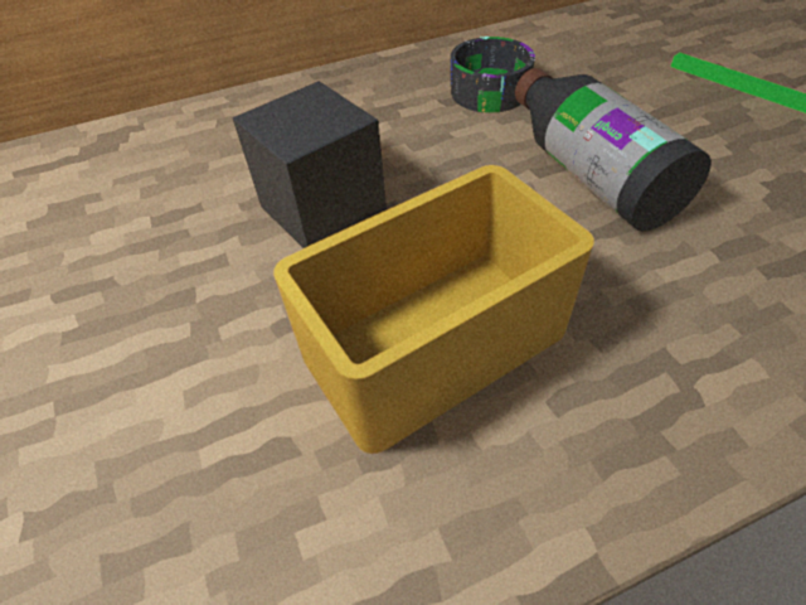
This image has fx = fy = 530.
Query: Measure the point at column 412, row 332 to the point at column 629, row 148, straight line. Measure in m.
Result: 0.18
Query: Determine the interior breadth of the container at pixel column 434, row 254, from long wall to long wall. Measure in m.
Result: 0.07
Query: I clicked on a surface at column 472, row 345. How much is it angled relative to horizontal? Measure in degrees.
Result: 90
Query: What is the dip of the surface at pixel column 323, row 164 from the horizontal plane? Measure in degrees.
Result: 90
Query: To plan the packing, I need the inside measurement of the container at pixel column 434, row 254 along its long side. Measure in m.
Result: 0.13
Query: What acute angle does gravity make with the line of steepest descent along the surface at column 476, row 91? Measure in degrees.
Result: 2
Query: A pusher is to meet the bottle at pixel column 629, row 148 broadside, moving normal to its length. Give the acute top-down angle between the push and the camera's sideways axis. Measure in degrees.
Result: 23
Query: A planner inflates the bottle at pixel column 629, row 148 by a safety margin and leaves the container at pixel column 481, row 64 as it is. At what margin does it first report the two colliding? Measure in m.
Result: 0.02
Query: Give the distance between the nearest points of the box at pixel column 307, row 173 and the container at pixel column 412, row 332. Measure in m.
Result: 0.07
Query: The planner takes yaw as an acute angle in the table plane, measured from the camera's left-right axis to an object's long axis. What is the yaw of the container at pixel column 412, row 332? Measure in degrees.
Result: 33
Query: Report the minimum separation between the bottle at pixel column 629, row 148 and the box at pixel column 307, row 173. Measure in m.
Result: 0.13
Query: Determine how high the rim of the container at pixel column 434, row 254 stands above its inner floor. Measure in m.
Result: 0.07
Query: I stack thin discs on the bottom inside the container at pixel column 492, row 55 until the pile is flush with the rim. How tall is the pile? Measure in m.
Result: 0.03
